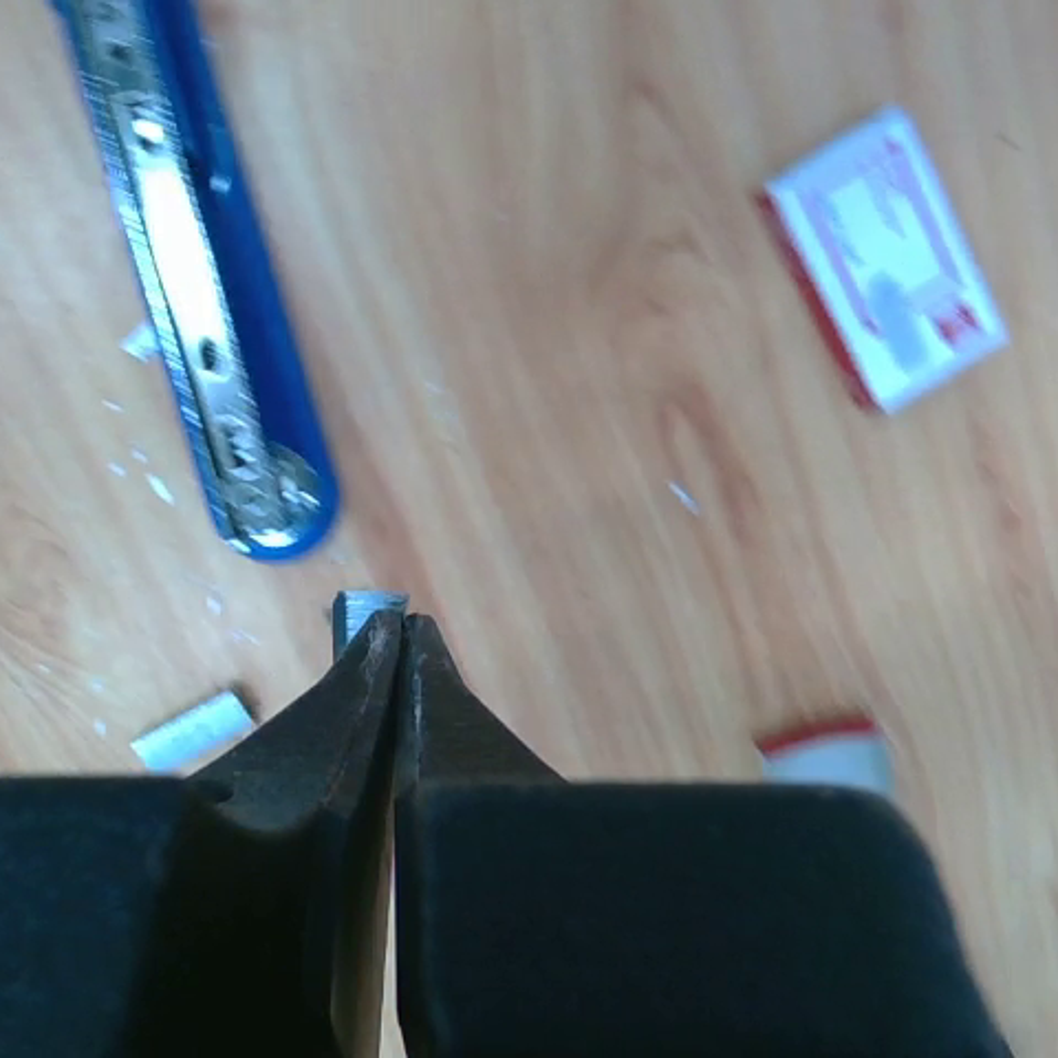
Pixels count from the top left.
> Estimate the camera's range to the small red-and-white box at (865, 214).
22.3 cm.
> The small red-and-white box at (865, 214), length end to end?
7.0 cm.
